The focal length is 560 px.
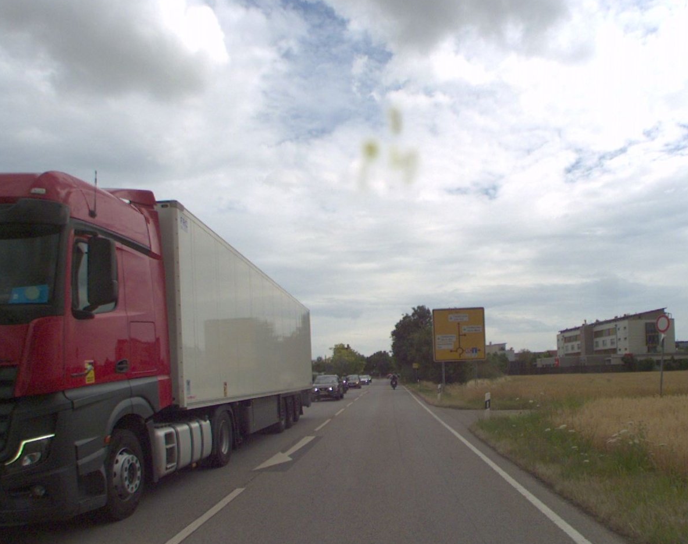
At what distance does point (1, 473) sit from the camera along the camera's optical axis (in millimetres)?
5554

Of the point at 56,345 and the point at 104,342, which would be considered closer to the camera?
the point at 56,345

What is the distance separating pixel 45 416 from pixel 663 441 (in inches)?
318

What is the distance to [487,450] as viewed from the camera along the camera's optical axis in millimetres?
10376

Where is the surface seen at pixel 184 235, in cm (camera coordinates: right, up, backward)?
(-238, 48, -885)

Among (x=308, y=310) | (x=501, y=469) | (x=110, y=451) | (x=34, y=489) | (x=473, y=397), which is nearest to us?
(x=34, y=489)

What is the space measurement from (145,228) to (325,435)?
786 cm

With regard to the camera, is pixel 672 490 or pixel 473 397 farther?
pixel 473 397

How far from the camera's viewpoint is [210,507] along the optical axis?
6219mm

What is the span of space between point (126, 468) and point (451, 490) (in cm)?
390

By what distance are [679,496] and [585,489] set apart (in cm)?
103

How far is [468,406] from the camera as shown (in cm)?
2456

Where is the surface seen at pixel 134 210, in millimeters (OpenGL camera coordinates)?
(-2652, 712, -7621)

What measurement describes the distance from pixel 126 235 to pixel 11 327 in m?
1.69

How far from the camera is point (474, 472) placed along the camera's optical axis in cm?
799

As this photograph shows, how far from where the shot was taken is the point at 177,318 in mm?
8147

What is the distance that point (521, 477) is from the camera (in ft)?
24.4

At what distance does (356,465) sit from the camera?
29.2ft

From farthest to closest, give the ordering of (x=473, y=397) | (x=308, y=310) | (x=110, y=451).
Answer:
(x=473, y=397), (x=308, y=310), (x=110, y=451)

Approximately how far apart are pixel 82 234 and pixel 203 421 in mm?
3732

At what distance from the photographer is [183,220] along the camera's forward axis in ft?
29.3

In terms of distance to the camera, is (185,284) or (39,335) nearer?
(39,335)

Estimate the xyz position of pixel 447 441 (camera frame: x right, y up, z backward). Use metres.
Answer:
(2.28, -3.68, -11.89)
